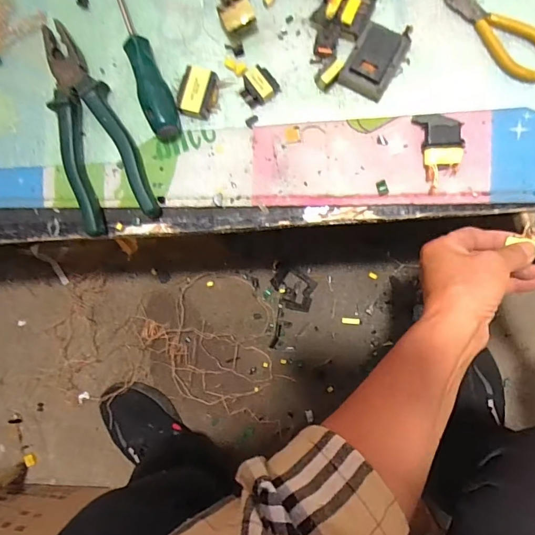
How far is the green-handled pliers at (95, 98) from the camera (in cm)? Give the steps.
Edges: (43, 26), (160, 216)
Actual size across the line of sight ≈ 21.0 cm
Size in the image = √((160 − 43)² + (216 − 26)²) = 223 px
Focal length ≈ 420 px
Distance from the camera = focal length × actual size ÷ size in the image = 420 × 21.0 ÷ 223 = 39.6 cm
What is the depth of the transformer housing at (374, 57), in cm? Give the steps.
Edges: (409, 26), (369, 99)
Actual size across the line of sight ≈ 7.2 cm
Size in the image = √((409 − 369)² + (99 − 26)²) = 83 px
Distance from the camera = focal length × actual size ÷ size in the image = 420 × 7.2 ÷ 83 = 36.4 cm
